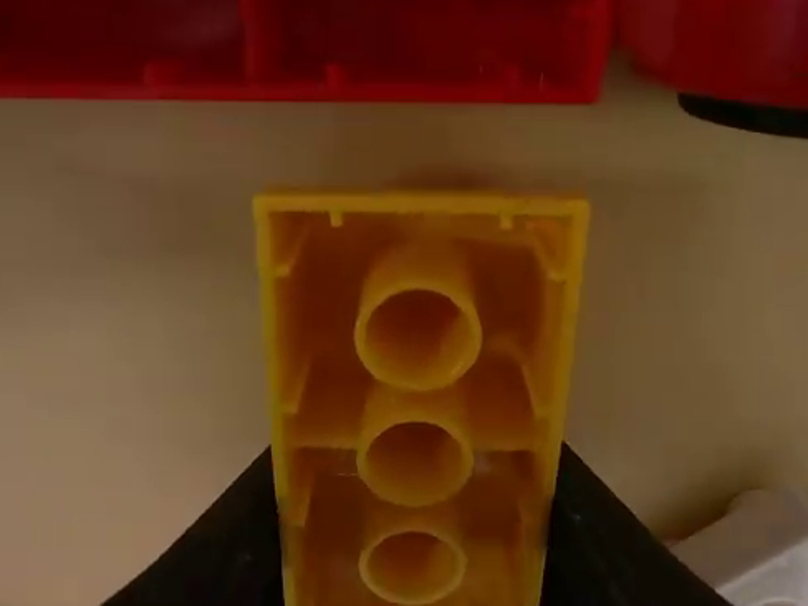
How much do the fingers need to go left or right to get in line with the yellow brick at pixel (x=512, y=414)?
11 mm to the right

From the tips of the fingers, how far is it to the red hollow brick at pixel (x=249, y=19)?
67 mm

Compared with the jaws, is the white block on the left or the right?
right

Say whether I should move up or down, in my camera's view, to point at the white block.
down

